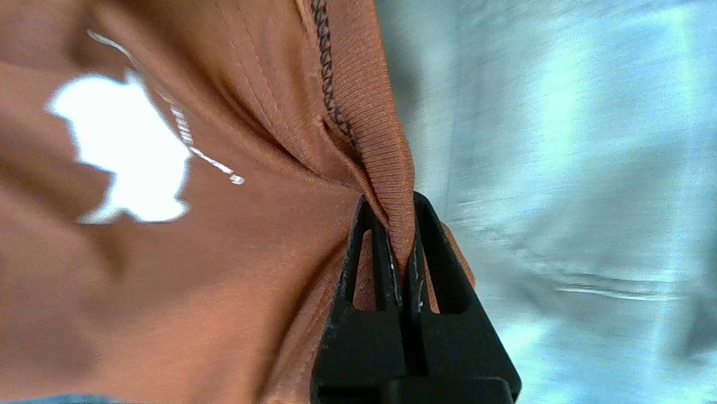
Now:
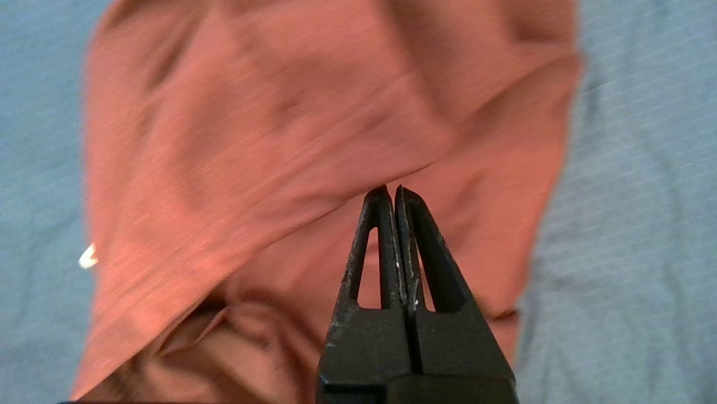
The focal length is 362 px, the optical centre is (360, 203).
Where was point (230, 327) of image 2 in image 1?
out of view
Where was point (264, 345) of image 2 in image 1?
out of view
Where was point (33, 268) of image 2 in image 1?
out of view
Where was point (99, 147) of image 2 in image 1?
out of view
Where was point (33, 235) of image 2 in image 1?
out of view
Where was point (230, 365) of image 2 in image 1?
out of view
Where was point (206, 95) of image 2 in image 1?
out of view
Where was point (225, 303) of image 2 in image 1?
out of view
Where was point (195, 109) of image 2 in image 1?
out of view
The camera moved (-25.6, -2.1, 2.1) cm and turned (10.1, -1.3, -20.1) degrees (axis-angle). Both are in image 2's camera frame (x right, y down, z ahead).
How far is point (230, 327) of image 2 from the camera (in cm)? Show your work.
Same point in image 1: out of view, so can't triangulate
Depth by eye ≈ 21.2 cm
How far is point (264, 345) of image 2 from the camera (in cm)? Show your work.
Same point in image 1: out of view, so can't triangulate
Depth by eye ≈ 20.9 cm
